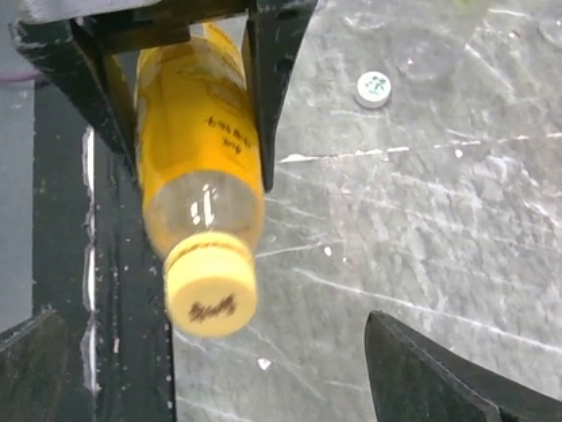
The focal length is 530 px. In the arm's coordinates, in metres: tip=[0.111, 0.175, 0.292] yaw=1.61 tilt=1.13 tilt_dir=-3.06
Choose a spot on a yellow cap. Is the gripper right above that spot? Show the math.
Yellow cap: pixel (212, 295)
Where the gripper would land: (223, 334)
Error right in the picture ≈ -0.003 m
Error up in the picture ≈ 0.011 m
Picture right, in the arm's axes = (cos(yaw), sin(yaw)) = (cos(1.61), sin(1.61)) = (-0.039, 0.999)
Picture up, in the arm's axes = (-sin(yaw), cos(yaw)) = (-0.999, -0.039)
Move = error right · picture right + error up · picture up = -0.003 · (-0.039, 0.999) + 0.011 · (-0.999, -0.039) = (-0.011, -0.003) m
Goal = tip + move = (0.111, 0.175) + (-0.011, -0.003) = (0.100, 0.172) m
Distance to move = √((-0.011)² + (-0.003)²) = 0.011 m
Lined up (within 0.02 m)? 0.011 < 0.02, so yes
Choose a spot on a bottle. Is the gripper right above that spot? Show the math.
Bottle: pixel (197, 138)
Where the gripper would land: (223, 334)
Error right in the picture ≈ -0.012 m
Error up in the picture ≈ 0.078 m
Picture right, in the arm's axes = (cos(yaw), sin(yaw)) = (cos(1.61), sin(1.61)) = (-0.039, 0.999)
Picture up, in the arm's axes = (-sin(yaw), cos(yaw)) = (-0.999, -0.039)
Move = error right · picture right + error up · picture up = -0.012 · (-0.039, 0.999) + 0.078 · (-0.999, -0.039) = (-0.077, -0.015) m
Goal = tip + move = (0.111, 0.175) + (-0.077, -0.015) = (0.034, 0.160) m
Distance to move = √((-0.077)² + (-0.015)²) = 0.078 m
Lined up (within 0.02 m)? 0.078 ≥ 0.02, so no
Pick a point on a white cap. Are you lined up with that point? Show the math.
White cap: pixel (374, 85)
Where the gripper would land: (223, 334)
Error right in the picture ≈ 0.106 m
Error up in the picture ≈ 0.242 m
Picture right, in the arm's axes = (cos(yaw), sin(yaw)) = (cos(1.61), sin(1.61)) = (-0.039, 0.999)
Picture up, in the arm's axes = (-sin(yaw), cos(yaw)) = (-0.999, -0.039)
Move = error right · picture right + error up · picture up = 0.106 · (-0.039, 0.999) + 0.242 · (-0.999, -0.039) = (-0.246, 0.096) m
Goal = tip + move = (0.111, 0.175) + (-0.246, 0.096) = (-0.135, 0.271) m
Distance to move = √((-0.246)² + 0.096²) = 0.264 m
Lined up (within 0.02 m)? 0.264 ≥ 0.02, so no
